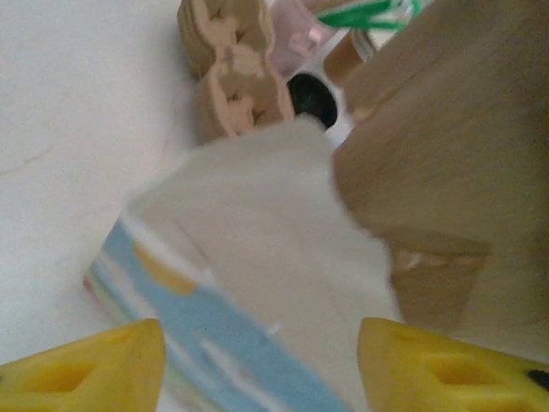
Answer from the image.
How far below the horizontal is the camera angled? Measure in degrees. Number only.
52
